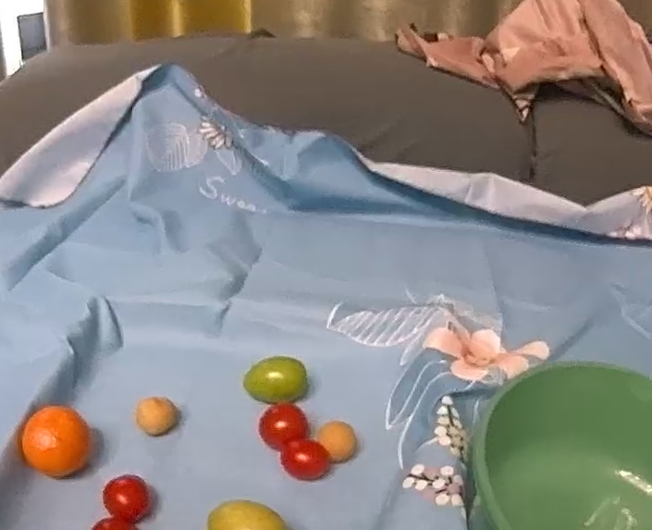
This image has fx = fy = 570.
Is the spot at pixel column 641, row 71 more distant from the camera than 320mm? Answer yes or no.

yes

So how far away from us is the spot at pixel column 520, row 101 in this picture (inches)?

27.8in

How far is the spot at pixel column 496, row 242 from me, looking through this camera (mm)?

658mm

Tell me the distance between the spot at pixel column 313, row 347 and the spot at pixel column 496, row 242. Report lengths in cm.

31.6cm

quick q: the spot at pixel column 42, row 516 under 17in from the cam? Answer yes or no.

yes

